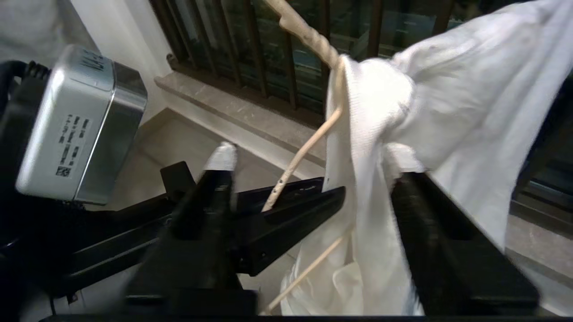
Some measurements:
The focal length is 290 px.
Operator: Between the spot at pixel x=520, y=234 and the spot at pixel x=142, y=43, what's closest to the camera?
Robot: spot at pixel x=520, y=234
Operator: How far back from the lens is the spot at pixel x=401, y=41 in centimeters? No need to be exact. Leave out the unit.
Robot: 62
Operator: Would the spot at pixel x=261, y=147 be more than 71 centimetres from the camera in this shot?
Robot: Yes
